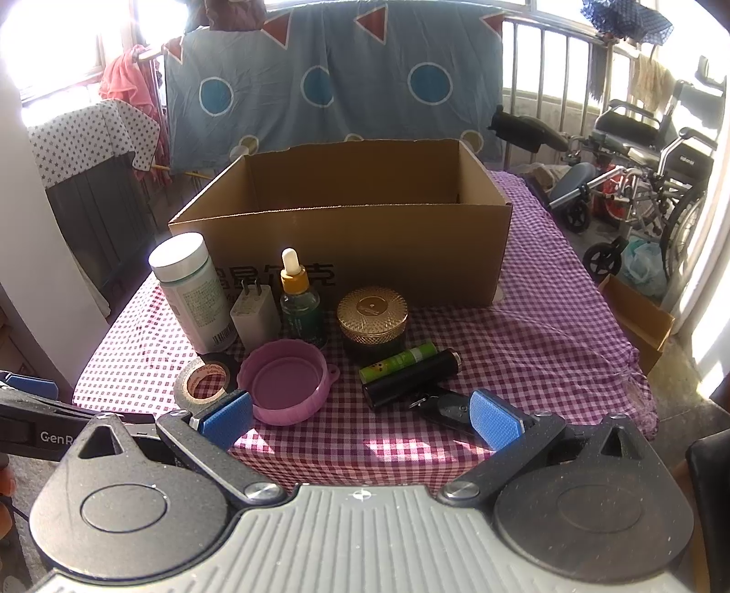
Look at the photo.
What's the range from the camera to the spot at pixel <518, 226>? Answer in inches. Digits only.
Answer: 16.9
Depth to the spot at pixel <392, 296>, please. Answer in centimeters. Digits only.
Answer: 27.0
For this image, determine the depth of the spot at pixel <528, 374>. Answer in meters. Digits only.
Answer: 0.249
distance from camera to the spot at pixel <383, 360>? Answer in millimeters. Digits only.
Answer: 258
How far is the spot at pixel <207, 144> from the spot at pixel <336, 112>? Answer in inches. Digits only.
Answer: 27.2
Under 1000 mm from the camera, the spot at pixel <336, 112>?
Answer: no
